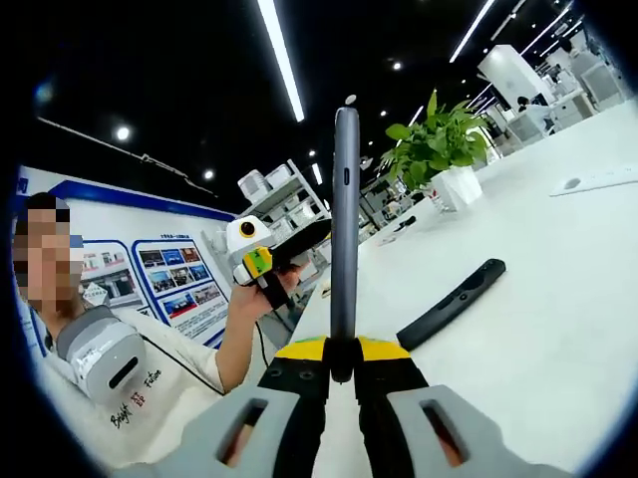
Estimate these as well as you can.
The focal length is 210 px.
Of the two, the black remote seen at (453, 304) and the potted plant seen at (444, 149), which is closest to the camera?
black remote
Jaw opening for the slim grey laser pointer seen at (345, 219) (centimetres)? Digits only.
1.2
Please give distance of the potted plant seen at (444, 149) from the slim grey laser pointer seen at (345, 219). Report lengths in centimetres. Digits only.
49.2
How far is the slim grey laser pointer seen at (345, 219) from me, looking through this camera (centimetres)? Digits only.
9.9
